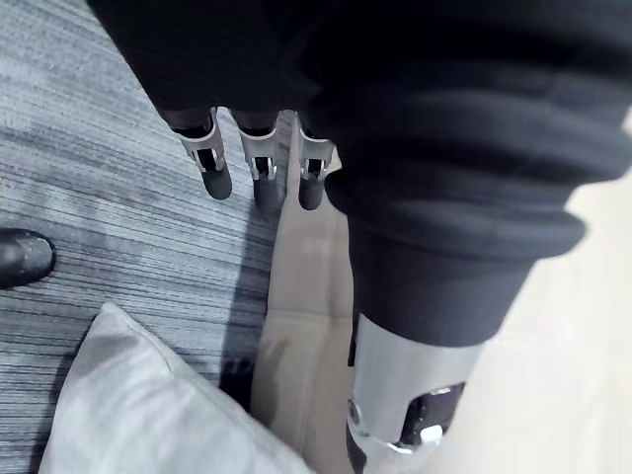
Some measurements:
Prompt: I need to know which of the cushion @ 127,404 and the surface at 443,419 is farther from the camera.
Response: The cushion @ 127,404.

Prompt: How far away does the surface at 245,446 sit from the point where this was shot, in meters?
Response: Around 0.224 m.

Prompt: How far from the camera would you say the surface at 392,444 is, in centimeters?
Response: Around 7.5 cm.

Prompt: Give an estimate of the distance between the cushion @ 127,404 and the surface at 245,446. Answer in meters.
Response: Around 0.106 m.

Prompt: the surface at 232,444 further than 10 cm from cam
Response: Yes.

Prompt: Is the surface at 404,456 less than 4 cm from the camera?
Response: No.

